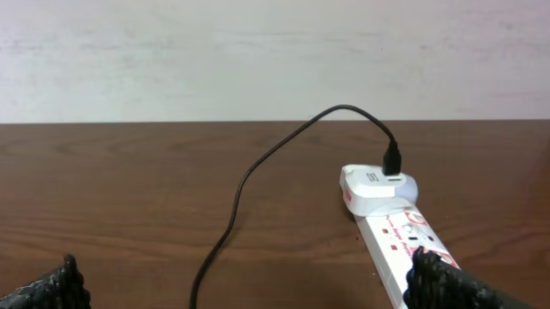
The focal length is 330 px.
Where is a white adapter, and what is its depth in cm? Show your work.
Location: (379, 196)
Endpoints: (368, 246), (423, 219)
Size in pixels = √((423 − 368)² + (246 − 219)²) = 61 px
True size ≈ 6.2 cm
Depth = focal length × true size / size in pixels = 330 × 6.2 / 61 = 33.5 cm
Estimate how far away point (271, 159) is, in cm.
48.5
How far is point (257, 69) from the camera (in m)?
0.57
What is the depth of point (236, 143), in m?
0.53
